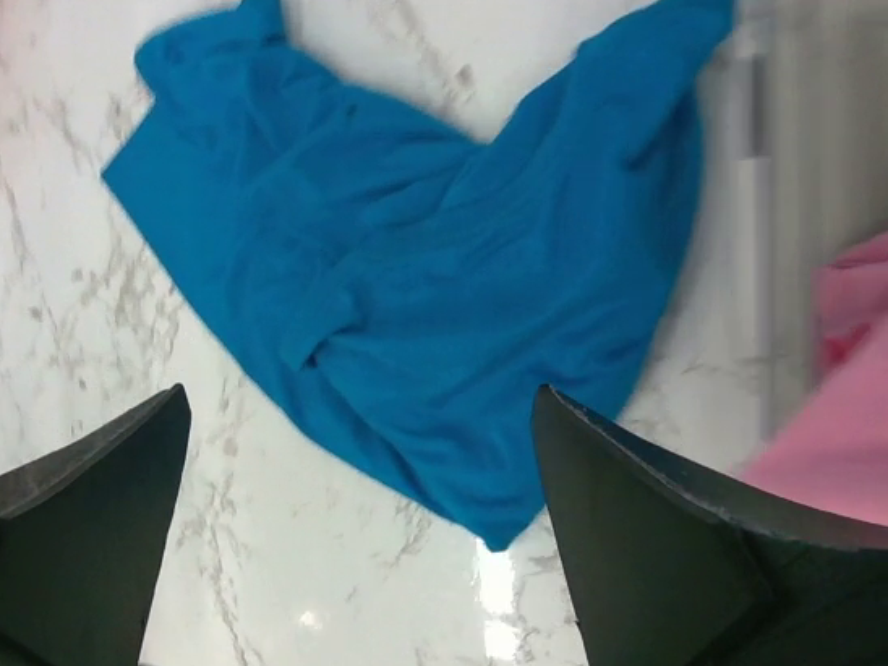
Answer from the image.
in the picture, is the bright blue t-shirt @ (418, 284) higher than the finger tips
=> Yes.
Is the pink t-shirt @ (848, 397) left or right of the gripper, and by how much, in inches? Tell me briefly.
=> Roughly 6.2 inches right for the pink t-shirt @ (848, 397).
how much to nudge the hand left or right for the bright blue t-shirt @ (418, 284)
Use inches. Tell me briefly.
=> Looks like 1.2 inches right.
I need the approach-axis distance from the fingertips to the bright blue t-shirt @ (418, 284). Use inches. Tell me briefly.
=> About 5.7 inches, forward only.
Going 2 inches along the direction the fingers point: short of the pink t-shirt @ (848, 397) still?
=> no
